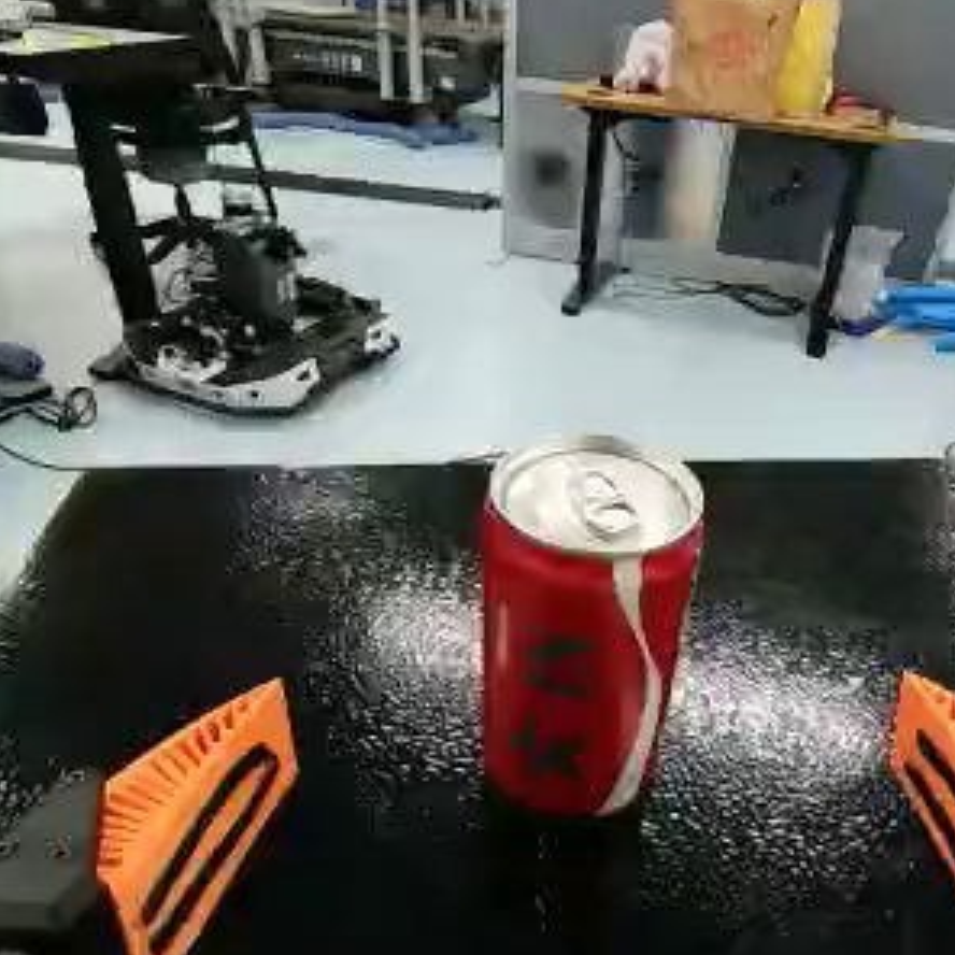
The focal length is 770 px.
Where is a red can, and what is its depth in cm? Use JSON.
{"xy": [579, 659], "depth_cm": 19.4}
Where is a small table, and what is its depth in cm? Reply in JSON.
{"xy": [740, 117], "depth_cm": 213.4}
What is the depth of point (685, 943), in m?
0.204
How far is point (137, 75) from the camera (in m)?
1.670
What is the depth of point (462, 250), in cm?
332.2
